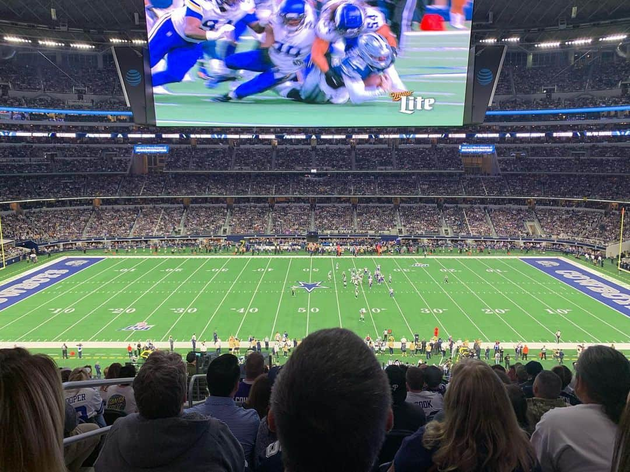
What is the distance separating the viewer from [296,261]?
41.7 meters

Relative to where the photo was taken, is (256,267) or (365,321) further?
(256,267)

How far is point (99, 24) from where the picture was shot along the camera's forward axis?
41312mm

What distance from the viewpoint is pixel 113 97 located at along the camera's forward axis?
57781 mm

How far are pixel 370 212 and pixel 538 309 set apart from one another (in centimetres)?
2784

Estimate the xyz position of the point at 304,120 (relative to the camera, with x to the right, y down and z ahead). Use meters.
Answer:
(-0.88, -9.97, 39.03)

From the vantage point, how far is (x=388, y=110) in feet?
124

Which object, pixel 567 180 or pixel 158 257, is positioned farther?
pixel 567 180

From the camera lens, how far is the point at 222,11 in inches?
1345

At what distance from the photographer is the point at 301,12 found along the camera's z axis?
3444 centimetres

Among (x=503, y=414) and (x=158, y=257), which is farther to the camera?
(x=158, y=257)

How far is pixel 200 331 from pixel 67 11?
106ft

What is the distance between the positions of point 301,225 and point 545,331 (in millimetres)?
31168

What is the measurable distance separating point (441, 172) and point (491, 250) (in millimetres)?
14306

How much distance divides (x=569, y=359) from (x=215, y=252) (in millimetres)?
32662

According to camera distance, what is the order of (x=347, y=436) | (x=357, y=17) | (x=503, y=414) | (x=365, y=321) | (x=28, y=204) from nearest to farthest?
(x=347, y=436) → (x=503, y=414) → (x=365, y=321) → (x=357, y=17) → (x=28, y=204)

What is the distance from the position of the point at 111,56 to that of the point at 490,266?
5671 cm

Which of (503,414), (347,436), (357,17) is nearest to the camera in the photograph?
(347,436)

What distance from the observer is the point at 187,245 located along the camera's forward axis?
158 ft

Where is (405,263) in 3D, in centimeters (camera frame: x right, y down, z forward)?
(818, 245, 4066)

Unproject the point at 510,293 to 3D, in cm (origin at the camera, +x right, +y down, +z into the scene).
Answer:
(1366, 401, 3147)

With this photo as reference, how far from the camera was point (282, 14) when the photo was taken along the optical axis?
3450cm

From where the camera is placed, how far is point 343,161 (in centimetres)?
5859
